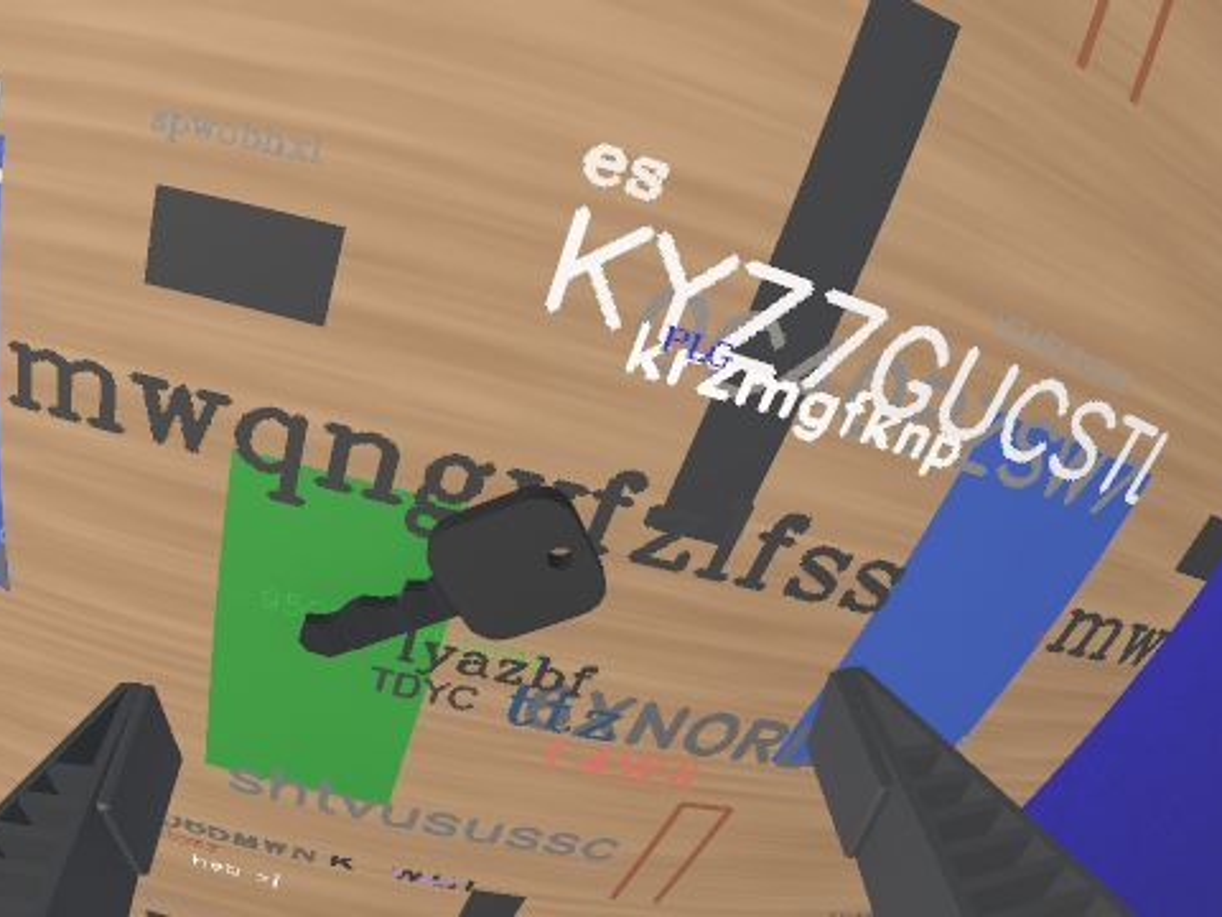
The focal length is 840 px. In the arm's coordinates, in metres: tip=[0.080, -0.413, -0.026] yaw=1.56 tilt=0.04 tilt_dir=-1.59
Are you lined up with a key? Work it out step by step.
Key: pixel (482, 576)
Going straight down, the gripper lands at: (496, 589)
Gap right in the image ~ -0.002 m
Gap up in the image ~ 0.003 m
Image right, in the arm's axes = (cos(yaw), sin(yaw)) = (cos(1.56), sin(1.56)) = (0.011, 1.000)
Image up, in the arm's axes = (-sin(yaw), cos(yaw)) = (-1.000, 0.011)
Move = gap right * image right + gap up * image up = -0.002 * (0.011, 1.000) + 0.003 * (-1.000, 0.011) = (-0.003, -0.002) m
Target = tip + move = (0.080, -0.413) + (-0.003, -0.002) = (0.077, -0.415) m
Distance to move = sqrt((-0.003)**2 + (-0.002)**2) = 0.004 m
Lined up (within 0.02 m)? 0.004 < 0.02, so yes
